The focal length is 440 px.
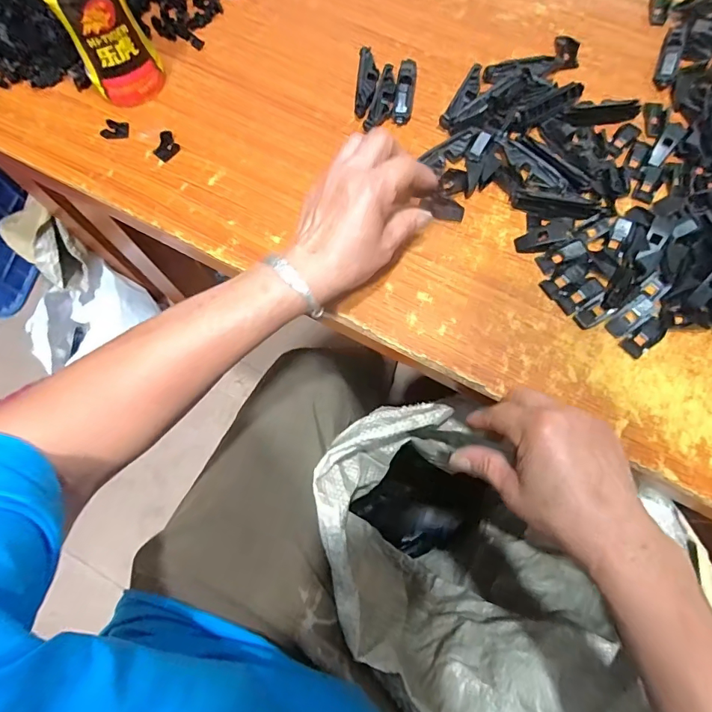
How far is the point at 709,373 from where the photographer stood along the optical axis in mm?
352

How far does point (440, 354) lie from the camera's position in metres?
0.363

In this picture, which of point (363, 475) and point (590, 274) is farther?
point (363, 475)

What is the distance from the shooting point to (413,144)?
1.391 feet

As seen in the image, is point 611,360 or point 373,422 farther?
point 373,422

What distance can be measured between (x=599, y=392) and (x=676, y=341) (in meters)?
0.079

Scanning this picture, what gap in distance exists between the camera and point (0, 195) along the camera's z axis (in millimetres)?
930

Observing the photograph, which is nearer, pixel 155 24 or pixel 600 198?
pixel 600 198

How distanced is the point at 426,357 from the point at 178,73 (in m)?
0.401

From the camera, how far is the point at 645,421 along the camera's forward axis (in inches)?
13.49

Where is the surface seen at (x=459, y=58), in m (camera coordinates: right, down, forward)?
(0.109, -0.313, 0.461)

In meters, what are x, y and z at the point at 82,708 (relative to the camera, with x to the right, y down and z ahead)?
(-0.118, 0.152, 0.189)

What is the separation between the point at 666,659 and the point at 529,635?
0.862ft

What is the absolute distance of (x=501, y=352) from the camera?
0.362 metres

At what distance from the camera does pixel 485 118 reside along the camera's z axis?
41.6 centimetres

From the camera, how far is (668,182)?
0.400 m

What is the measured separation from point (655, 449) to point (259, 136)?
1.467 feet

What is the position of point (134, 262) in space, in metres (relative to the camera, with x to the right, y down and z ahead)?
(-0.413, -0.174, 0.816)

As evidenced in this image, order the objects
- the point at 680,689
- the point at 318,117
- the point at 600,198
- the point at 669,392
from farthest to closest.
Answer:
the point at 318,117
the point at 600,198
the point at 669,392
the point at 680,689

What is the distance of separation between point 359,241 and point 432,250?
0.100m

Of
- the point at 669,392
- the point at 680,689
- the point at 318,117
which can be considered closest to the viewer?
the point at 680,689

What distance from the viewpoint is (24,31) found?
1.454 ft

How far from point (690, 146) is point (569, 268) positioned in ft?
0.562
